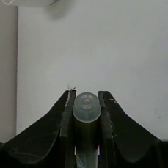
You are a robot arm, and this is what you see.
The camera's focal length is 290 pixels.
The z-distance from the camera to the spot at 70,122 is 106 mm.
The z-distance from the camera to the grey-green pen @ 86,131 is 130 mm.
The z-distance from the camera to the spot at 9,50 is 759 mm.
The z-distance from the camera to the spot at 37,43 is 659 mm.
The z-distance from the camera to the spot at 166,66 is 339 mm.
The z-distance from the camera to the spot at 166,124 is 342 mm.
